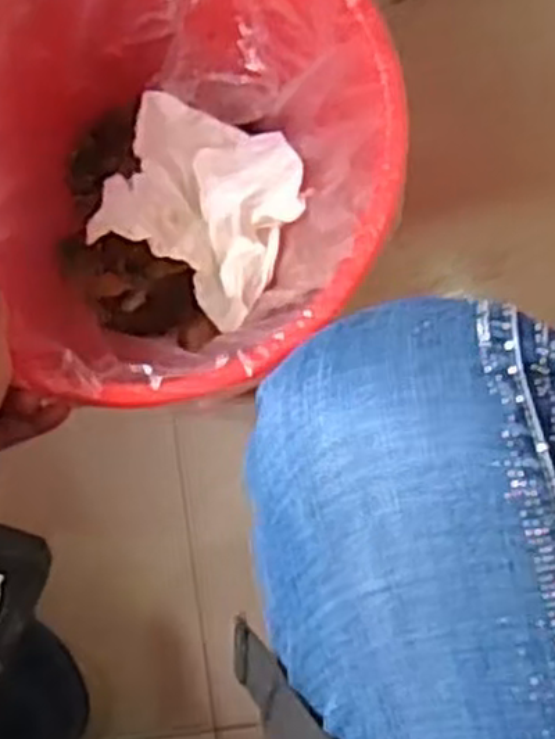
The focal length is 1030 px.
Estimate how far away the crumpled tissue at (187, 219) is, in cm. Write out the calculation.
Opposite edges: (283, 135), (204, 318)
Real size ≈ 12.9 cm
Size in pixels = √((283 − 204)² + (318 − 135)²) = 199 px
Depth = focal length × real size ÷ size in pixels = 1030 × 12.9 ÷ 199 = 66.8 cm
